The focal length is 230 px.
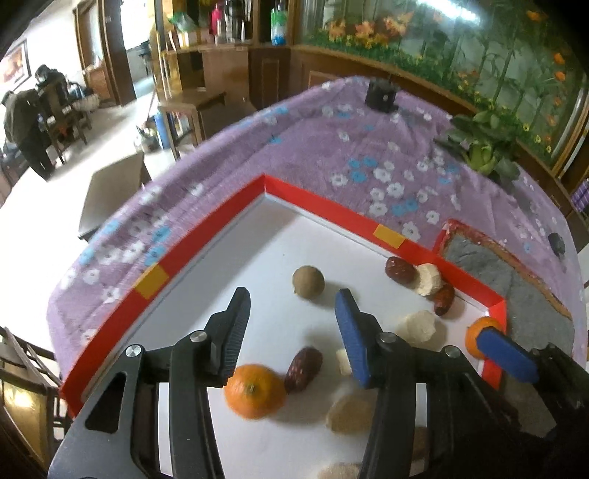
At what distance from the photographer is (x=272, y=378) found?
10.2 centimetres

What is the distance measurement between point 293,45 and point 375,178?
50.38 inches

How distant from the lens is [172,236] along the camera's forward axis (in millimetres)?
189

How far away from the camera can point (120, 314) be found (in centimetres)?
11.5

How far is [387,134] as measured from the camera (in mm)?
322

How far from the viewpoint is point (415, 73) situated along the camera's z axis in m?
0.820

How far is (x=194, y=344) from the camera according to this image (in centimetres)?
7.1

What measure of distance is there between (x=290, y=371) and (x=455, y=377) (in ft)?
0.293

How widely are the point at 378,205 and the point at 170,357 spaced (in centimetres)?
22.4

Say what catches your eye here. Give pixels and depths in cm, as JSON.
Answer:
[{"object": "dark red date", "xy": [304, 369], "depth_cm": 11.3}, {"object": "red-edged white tray", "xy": [206, 236], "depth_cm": 17.0}, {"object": "purple flowered tablecloth", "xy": [331, 147], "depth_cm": 28.1}]

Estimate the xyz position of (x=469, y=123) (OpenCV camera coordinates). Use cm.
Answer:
(29.5, -19.6, 25.2)

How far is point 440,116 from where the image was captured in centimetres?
42.2

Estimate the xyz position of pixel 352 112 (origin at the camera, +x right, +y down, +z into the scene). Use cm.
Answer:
(11.0, -23.4, 35.7)

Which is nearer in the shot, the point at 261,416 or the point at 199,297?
the point at 261,416

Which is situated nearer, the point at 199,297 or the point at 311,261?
the point at 199,297

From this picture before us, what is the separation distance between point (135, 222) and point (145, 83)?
400.0 centimetres

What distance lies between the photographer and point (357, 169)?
0.259 meters

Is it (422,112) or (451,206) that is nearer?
(451,206)
